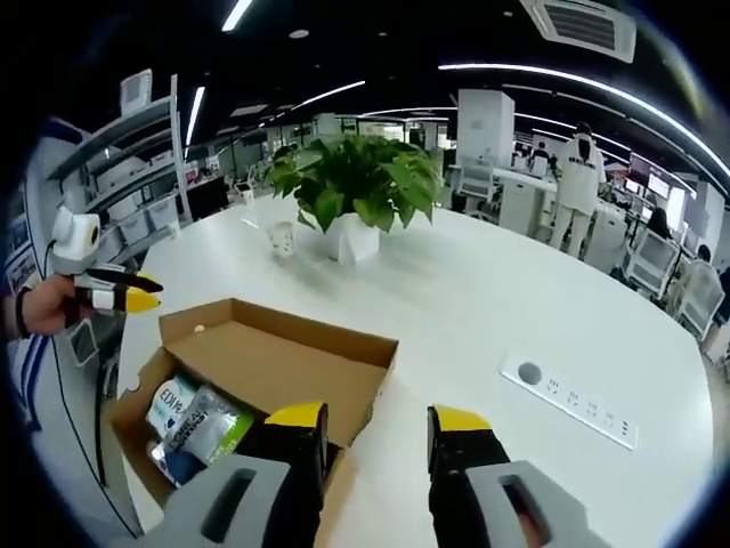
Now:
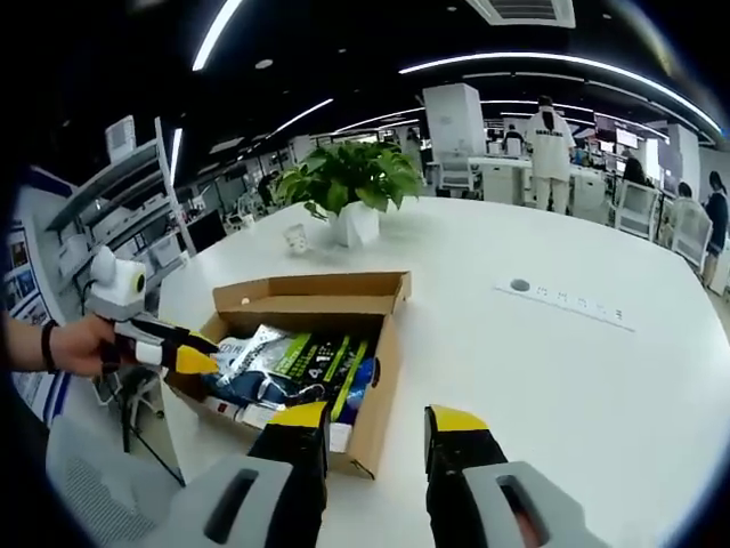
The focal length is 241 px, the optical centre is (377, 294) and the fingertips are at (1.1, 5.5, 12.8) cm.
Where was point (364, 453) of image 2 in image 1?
out of view
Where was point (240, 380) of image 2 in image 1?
[174, 461]
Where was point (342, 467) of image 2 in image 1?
out of view
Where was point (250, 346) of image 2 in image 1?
[192, 407]
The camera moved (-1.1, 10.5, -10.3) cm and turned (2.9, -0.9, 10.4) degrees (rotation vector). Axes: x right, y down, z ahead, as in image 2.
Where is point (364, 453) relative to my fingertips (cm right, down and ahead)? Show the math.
Same point in image 1: out of view, so can't triangulate
Depth ~ 16.2 cm
Right of the camera ~ -1.0 cm
Down from the camera ~ 12.6 cm
From the fingertips = (right, down, depth) - fingertips = (-1.0, 12.6, 16.2) - (1.1, 5.5, 12.8) = (-2.1, 7.1, 3.4) cm
Would the fingertips close on that exact spot? no
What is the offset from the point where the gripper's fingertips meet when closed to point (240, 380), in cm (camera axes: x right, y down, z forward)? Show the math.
Same point in image 1: (174, 461)
Lens distortion: too large to triangulate
Depth ~ 22.8 cm
Right of the camera ~ -15.5 cm
Down from the camera ~ 9.7 cm
From the fingertips = (right, down, depth) - fingertips = (-15.5, 9.7, 22.8) - (1.1, 5.5, 12.8) = (-16.6, 4.2, 10.0) cm
Would the fingertips close on that exact spot? no
